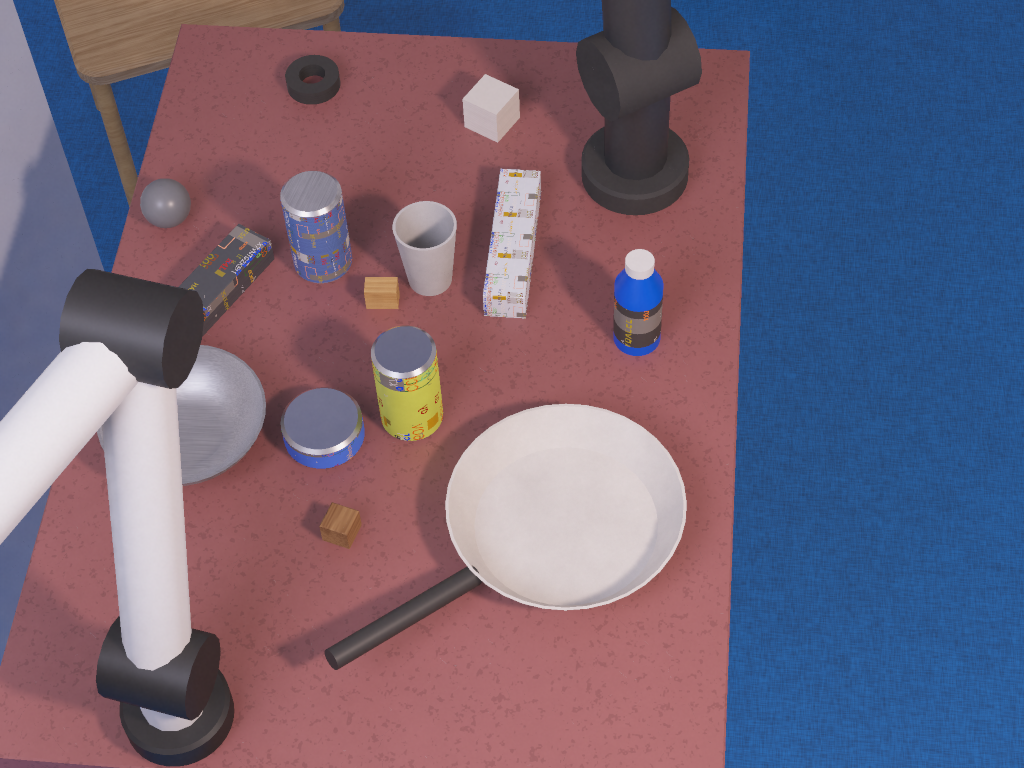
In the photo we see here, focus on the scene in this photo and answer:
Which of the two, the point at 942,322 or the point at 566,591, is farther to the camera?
the point at 942,322

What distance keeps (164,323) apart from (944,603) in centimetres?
173.7

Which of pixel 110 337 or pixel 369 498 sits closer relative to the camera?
pixel 110 337

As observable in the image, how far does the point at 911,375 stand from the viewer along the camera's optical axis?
121.41 inches

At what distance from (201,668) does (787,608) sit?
136.6 centimetres

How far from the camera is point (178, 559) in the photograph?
159.2 centimetres

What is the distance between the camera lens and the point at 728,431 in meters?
1.948

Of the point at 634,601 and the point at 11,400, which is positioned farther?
the point at 11,400

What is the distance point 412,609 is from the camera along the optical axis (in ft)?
5.817

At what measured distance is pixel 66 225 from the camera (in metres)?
2.594

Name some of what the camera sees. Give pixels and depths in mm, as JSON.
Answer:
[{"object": "pan", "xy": [550, 517], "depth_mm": 1890}]

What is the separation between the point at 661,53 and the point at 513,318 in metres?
0.328

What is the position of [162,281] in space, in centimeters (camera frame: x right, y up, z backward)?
(-39.2, 11.5, -208.7)

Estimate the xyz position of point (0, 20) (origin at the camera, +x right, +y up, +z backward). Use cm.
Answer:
(-63.1, 44.9, -229.7)

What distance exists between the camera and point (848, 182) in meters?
3.329

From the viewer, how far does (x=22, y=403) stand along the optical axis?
4.684ft

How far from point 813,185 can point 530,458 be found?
1552mm

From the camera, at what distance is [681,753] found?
1.742m
